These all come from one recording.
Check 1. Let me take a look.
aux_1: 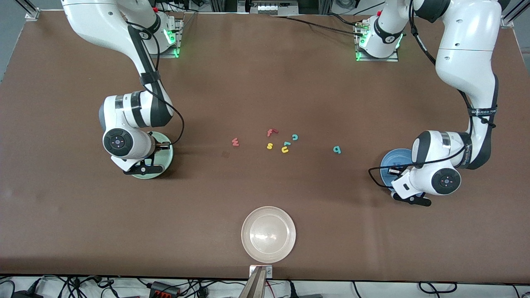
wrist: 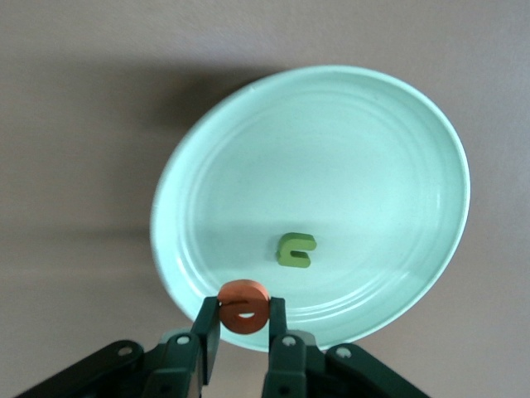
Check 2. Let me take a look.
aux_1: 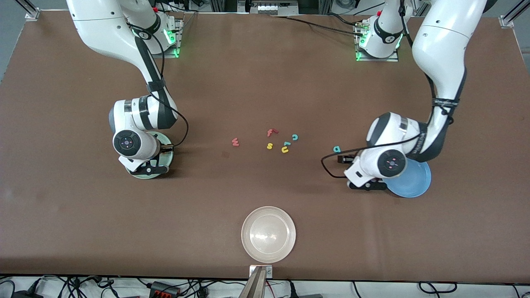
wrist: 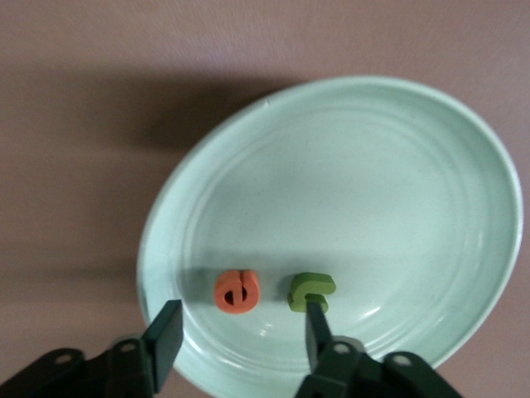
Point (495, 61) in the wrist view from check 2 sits 156 mm from the camera.
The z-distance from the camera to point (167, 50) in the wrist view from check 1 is 169 mm.
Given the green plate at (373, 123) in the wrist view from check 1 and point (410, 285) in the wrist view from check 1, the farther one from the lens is point (410, 285) in the wrist view from check 1.
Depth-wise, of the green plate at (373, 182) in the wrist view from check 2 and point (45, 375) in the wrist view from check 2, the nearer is point (45, 375) in the wrist view from check 2.
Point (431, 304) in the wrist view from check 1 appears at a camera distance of 273 mm.
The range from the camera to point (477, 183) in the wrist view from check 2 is 166 mm.
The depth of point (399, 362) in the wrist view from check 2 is 102 mm.
